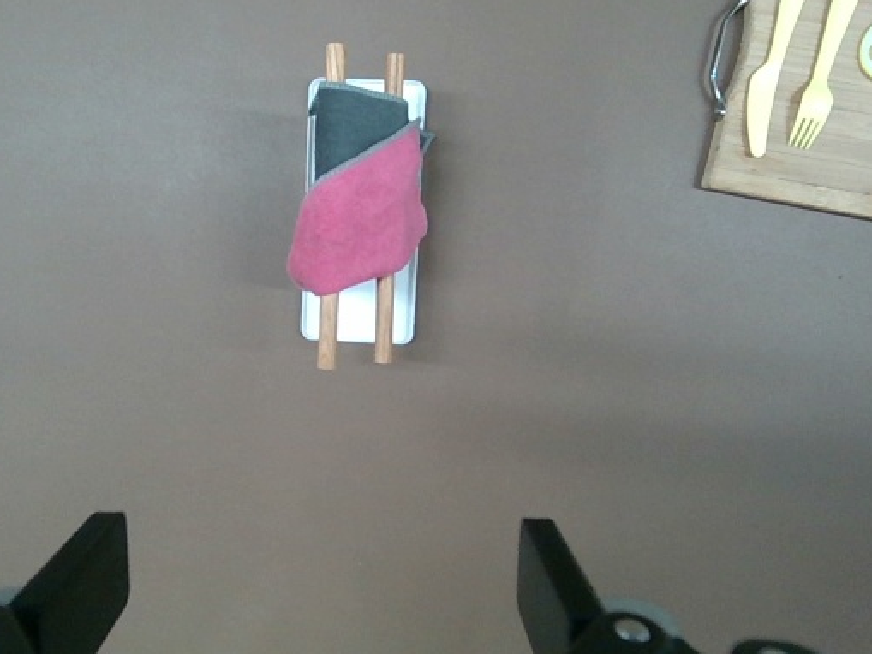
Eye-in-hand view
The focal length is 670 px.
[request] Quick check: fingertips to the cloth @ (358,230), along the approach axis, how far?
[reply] 34.2 cm
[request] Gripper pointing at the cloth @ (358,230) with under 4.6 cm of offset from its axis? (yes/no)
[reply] No
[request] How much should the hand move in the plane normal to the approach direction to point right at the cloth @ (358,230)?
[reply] 0.4 cm right / 8.9 cm up
